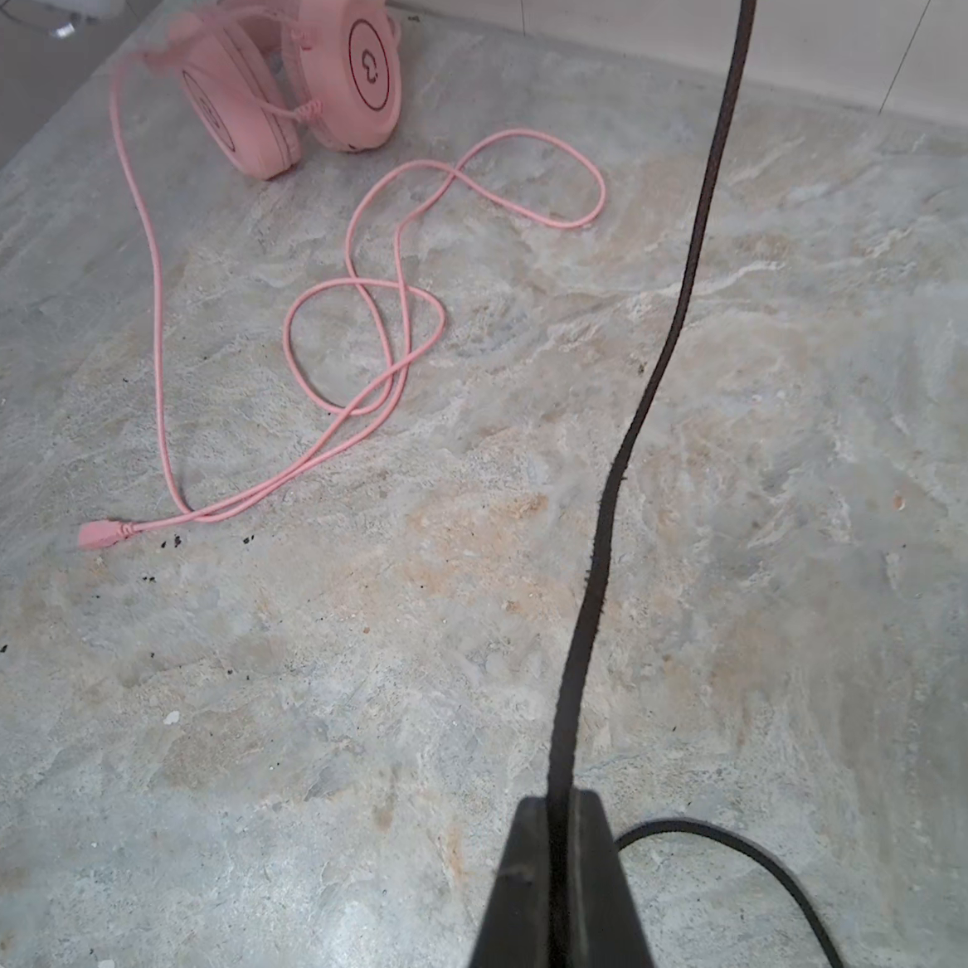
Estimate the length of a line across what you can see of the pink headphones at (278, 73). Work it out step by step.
Real span: about 16.3 cm
Opposite edges: (191, 99), (399, 37)
Apparent span = sqrt((399 - 191)^2 + (99 - 37)^2) = 217 px
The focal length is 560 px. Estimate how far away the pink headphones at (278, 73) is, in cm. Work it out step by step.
Depth = focal length * real span / apparent span = 560 * 16.3 / 217 = 42.1 cm
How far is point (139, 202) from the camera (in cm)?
46.8
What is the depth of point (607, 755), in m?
0.303
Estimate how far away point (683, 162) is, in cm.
44.7
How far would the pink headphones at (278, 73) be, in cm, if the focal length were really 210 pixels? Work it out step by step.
Depth = focal length * real span / apparent span = 210 * 16.3 / 217 = 15.8 cm
